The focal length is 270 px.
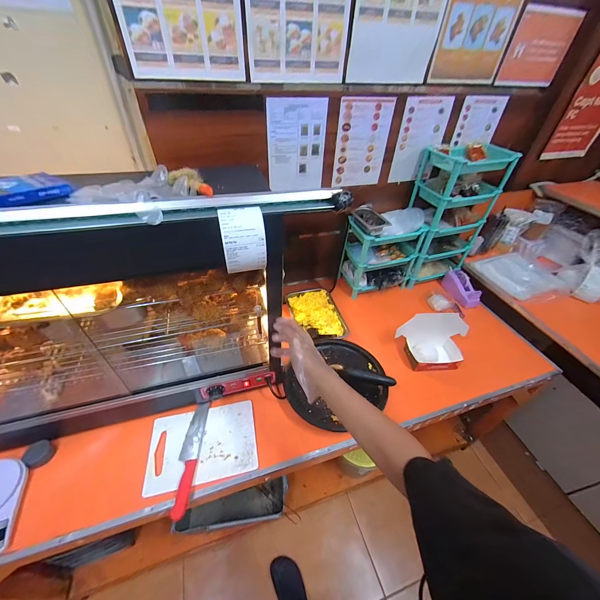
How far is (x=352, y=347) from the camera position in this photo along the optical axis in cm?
101.1

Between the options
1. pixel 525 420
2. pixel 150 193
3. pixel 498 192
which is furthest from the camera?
pixel 525 420

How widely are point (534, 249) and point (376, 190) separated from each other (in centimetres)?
92.1

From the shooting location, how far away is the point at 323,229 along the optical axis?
1.256 meters

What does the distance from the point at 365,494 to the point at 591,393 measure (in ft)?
3.674

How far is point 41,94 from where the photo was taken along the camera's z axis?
2.382 ft

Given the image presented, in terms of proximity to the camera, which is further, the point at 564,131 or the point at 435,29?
the point at 564,131

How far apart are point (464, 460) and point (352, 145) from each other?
1727 millimetres

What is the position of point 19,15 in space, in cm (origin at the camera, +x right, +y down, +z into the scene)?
(-66.0, -67.1, 63.0)

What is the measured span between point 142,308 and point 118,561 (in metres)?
1.092

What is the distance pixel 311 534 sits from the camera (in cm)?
129.5

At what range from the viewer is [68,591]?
39.80 inches

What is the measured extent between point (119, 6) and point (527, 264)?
1.799 meters

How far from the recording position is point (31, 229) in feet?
1.438

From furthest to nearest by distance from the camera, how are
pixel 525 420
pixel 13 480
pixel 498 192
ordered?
pixel 525 420 > pixel 498 192 > pixel 13 480

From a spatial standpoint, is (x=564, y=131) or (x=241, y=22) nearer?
(x=241, y=22)

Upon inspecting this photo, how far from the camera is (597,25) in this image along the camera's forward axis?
97.1 cm

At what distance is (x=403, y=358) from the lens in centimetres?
105.3

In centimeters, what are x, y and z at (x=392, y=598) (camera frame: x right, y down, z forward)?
(39.6, 127.6, 114.2)

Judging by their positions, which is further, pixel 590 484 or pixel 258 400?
pixel 590 484

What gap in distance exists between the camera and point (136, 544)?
1080 mm

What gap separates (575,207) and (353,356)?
1256 mm

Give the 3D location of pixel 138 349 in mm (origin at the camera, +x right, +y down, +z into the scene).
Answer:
(-520, 158, 862)
